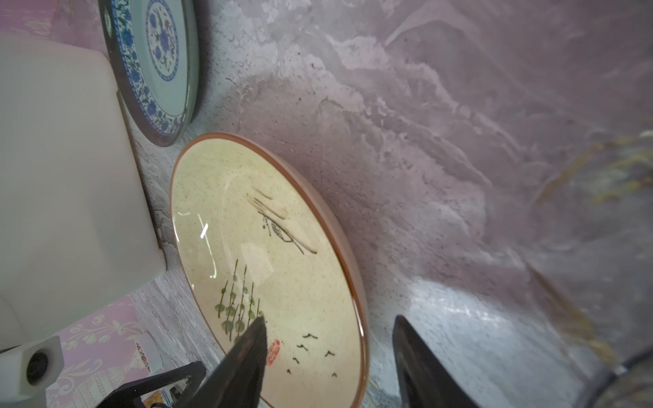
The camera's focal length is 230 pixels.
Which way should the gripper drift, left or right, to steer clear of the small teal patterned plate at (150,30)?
right
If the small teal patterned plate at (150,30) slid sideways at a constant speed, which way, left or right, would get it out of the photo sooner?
left
